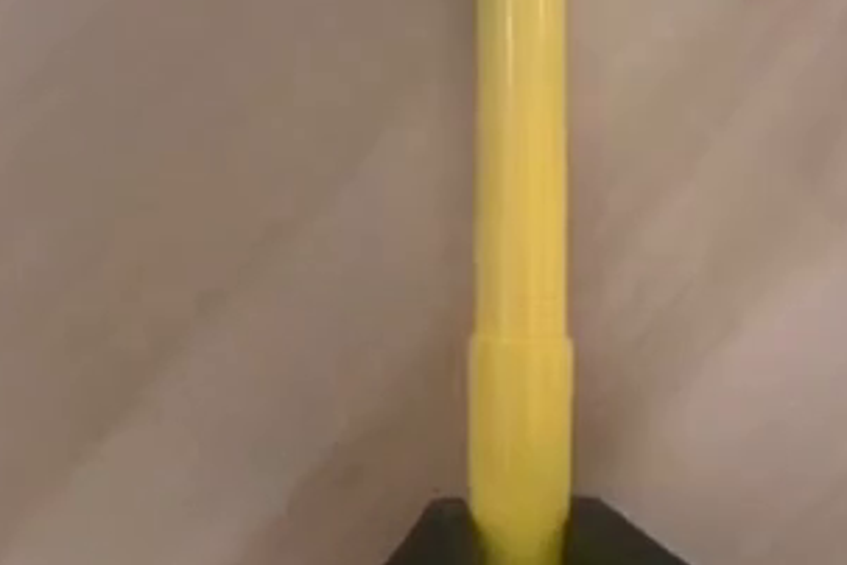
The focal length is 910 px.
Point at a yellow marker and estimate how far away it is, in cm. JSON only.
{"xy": [518, 342], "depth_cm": 9.5}
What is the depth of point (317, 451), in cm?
10.7
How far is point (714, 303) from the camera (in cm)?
10.6
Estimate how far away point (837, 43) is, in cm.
10.3
